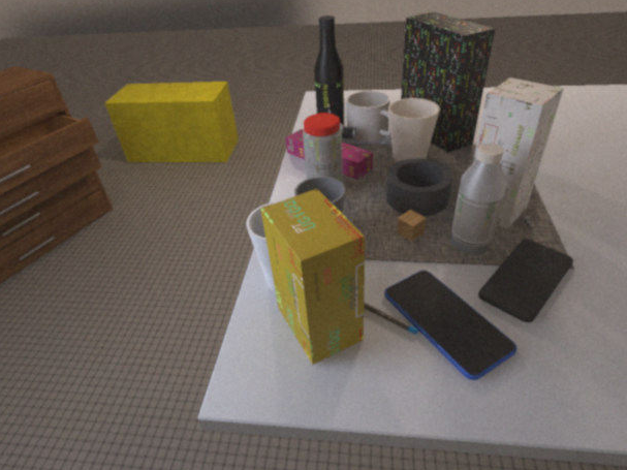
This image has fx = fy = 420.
Operator: Which lies at the greater depth: the mug near column 369, row 118 or the box near column 521, row 136?
Robot: The mug.
Operator: Give the depth of the phone near column 450, row 324 relative to the camera.
Robot: 51.0 cm.
Operator: Estimate the true distance between the box near column 521, row 136 and the phone near column 450, row 324.
Robot: 26.6 cm.
Operator: How far away does the spot at pixel column 420, row 181 sit from the point where this was shot?
Robot: 74.4 cm.
Operator: what depth is the spot at pixel column 5, row 219 at
Robot: 163.4 cm.
Operator: Give the 3D distance separating the spot at pixel column 231, row 458 and the mug near column 369, row 118.
Robot: 97.5 cm.
Operator: Tell me how far into the scene the spot at pixel column 314, row 331 sits, measured from the camera.
Robot: 45.4 cm.
Operator: Depth-wise, the spot at pixel column 231, row 458 or the spot at pixel column 145, row 308: which comes first?
Robot: The spot at pixel column 231, row 458.
